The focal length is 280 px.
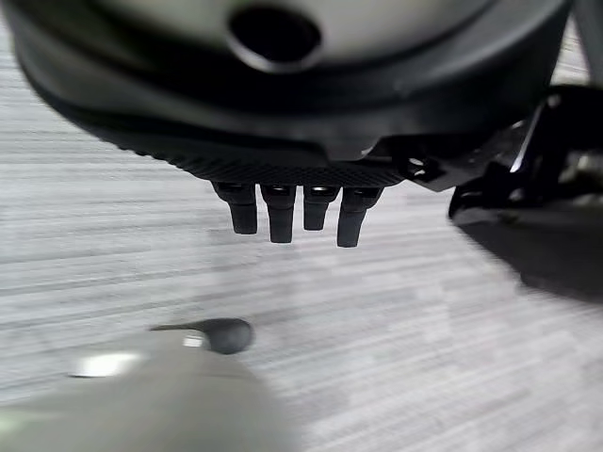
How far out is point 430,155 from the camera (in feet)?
0.228

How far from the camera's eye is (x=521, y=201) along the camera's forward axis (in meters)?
0.076

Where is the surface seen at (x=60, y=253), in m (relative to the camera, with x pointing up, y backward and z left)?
(-0.027, -0.479, 0.426)

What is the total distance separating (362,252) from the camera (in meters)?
0.619

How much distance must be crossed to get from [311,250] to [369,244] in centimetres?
13.4

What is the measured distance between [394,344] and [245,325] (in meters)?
0.323

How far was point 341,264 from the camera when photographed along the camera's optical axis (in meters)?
0.603

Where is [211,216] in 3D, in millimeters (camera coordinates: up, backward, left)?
(41, -549, 199)

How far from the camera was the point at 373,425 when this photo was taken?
0.590 metres

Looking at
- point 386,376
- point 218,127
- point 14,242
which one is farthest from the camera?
point 386,376

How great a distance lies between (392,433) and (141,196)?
686mm

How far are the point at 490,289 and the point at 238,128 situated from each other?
2.706 feet

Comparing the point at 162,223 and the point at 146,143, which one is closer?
the point at 146,143

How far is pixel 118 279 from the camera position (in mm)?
498

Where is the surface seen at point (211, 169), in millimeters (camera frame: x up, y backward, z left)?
(19, -80, 29)

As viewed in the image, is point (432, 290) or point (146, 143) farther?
point (432, 290)

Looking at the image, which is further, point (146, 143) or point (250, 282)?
point (250, 282)

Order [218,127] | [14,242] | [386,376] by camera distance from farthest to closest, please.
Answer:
1. [386,376]
2. [14,242]
3. [218,127]

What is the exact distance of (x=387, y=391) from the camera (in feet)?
1.995

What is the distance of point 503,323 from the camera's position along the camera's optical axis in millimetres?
732

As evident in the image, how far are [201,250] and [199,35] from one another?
0.531m

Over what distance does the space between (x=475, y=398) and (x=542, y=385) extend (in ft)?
0.774

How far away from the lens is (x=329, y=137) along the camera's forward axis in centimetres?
6.4
